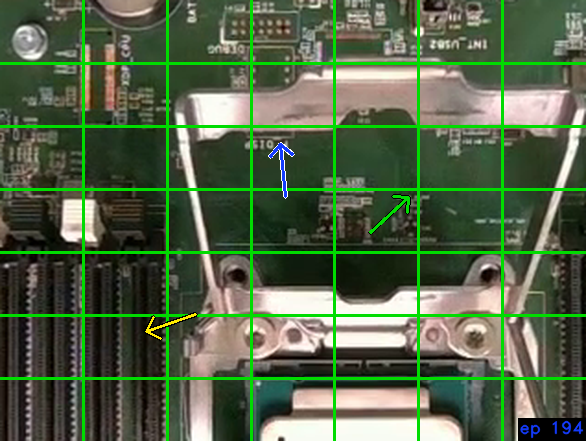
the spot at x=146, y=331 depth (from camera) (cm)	16.1
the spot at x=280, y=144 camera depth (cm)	16.1
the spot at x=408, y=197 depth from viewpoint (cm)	16.0
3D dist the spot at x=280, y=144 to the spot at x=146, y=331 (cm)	5.0
